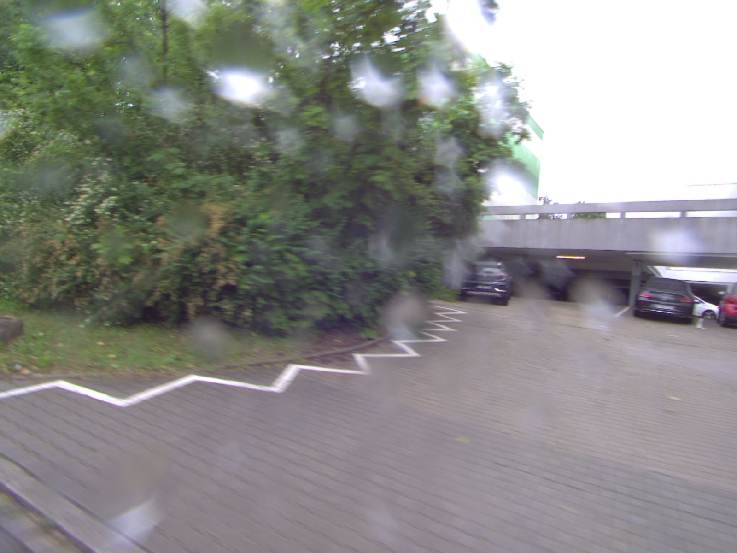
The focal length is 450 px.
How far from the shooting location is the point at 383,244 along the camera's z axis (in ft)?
27.1

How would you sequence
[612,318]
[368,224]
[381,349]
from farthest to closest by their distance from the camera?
[612,318] → [381,349] → [368,224]

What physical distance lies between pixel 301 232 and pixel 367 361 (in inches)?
81.2

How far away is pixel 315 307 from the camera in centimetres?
734

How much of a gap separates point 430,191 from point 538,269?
1017 inches

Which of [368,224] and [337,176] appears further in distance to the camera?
[337,176]

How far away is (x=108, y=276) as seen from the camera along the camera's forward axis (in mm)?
6570

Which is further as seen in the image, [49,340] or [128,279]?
[128,279]

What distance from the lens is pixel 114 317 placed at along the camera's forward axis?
6773 millimetres

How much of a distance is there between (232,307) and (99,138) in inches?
149

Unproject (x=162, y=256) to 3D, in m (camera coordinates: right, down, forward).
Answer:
(-2.83, -0.26, 6.20)

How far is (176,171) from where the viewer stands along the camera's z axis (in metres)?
6.75

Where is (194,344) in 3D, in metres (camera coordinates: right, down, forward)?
(-2.46, 0.92, 6.36)

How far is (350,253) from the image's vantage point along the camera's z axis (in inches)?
283

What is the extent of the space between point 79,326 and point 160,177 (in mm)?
2725

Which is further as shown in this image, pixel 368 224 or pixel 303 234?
pixel 368 224

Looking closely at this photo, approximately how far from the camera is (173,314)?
7.01 m

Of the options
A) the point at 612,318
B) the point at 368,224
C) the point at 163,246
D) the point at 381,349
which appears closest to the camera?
the point at 163,246

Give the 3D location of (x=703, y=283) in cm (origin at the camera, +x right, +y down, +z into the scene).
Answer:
(2142, 43, 2941)

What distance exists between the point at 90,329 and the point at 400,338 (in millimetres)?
5101

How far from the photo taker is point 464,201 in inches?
432

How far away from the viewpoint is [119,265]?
6.24 m

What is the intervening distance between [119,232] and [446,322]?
7.06 meters
